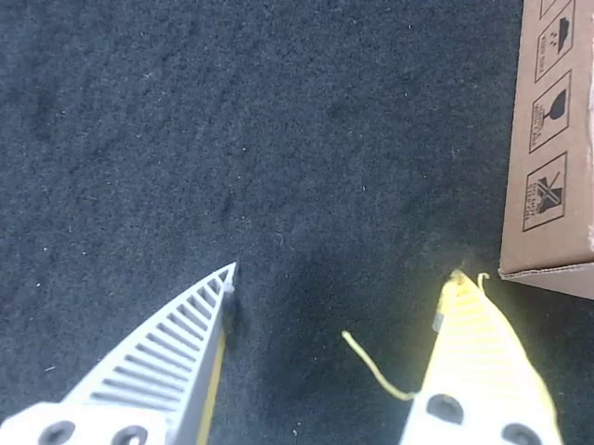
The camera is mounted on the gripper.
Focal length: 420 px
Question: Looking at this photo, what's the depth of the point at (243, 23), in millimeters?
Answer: roughly 191 millimeters

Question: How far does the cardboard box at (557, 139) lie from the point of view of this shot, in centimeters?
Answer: roughly 14.3 centimeters

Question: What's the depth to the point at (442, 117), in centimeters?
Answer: roughly 18.1 centimeters

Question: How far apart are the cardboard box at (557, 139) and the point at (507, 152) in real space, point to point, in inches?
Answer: roughly 1.4 inches

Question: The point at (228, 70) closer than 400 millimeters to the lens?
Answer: yes

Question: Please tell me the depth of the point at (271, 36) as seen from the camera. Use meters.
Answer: roughly 0.189 meters

